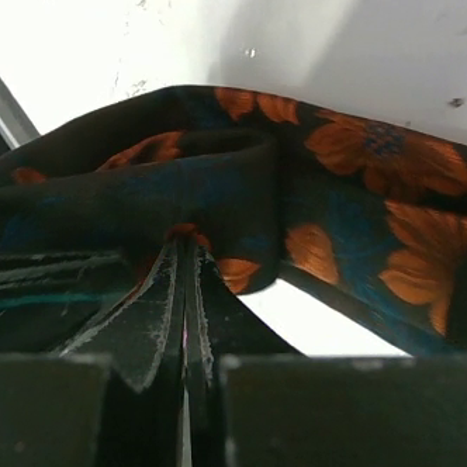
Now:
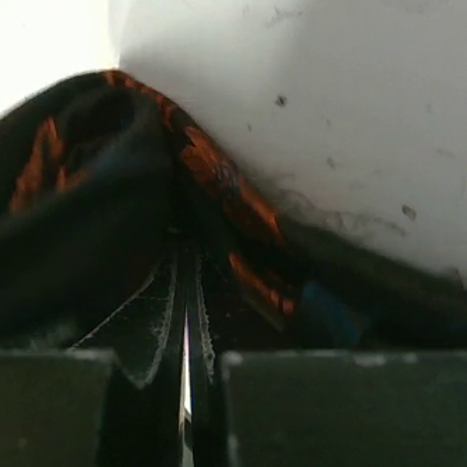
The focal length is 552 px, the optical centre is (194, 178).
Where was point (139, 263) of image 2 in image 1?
moved
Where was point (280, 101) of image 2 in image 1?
[455, 103]
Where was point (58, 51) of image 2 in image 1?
[182, 30]
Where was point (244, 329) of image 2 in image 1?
on the gripper
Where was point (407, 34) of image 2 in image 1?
out of view
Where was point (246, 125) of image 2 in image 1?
[405, 121]
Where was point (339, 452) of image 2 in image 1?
on the gripper
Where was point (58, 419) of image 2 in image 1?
on the gripper
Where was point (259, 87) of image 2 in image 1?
[433, 88]
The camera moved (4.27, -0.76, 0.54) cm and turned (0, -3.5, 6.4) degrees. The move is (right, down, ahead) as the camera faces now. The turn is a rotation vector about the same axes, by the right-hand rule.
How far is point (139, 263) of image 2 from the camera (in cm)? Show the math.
Same point in image 1: it moved, so can't triangulate
Depth by eye ≈ 11.1 cm
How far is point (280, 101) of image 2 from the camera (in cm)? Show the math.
Same point in image 1: (455, 103)
Lens distortion: small
Without the rotation = (455, 103) rotated by (0, 3.5, -6.4) degrees = (487, 69)
Shift in x = 487 - 280 = 207 px
Pixels from centre = 487 - 194 = 293 px
Depth = (focal length * move right - pixels from centre * move ahead) / shift = (552 * 4.27 - 293 * 0.54) / 207 = (2357.04 - 158.22) / 207 = 2198.82 / 207 = 10.6 cm
